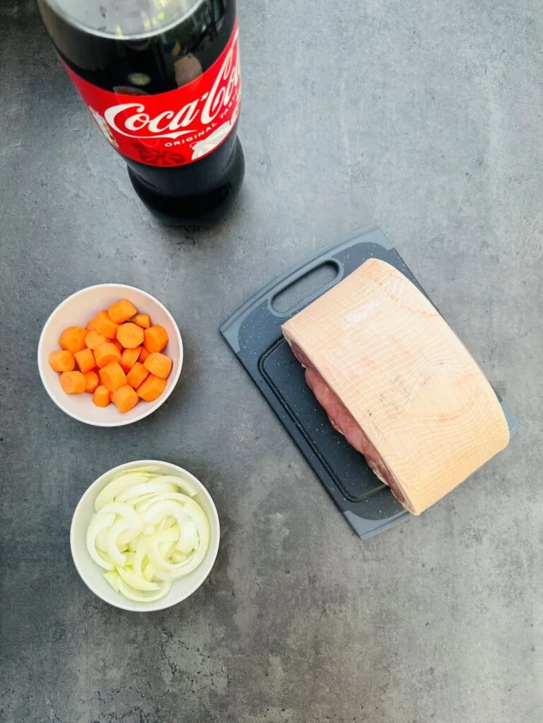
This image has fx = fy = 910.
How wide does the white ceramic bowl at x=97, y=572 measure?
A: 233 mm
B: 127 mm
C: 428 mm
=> B: 127 mm
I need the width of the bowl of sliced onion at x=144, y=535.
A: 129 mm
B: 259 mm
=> A: 129 mm
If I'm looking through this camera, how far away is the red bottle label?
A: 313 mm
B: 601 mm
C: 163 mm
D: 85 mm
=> B: 601 mm
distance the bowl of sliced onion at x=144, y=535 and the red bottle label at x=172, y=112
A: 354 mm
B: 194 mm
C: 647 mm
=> A: 354 mm
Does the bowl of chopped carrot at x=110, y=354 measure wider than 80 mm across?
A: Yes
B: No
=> A: Yes
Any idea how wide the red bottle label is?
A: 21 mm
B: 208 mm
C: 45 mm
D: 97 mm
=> D: 97 mm
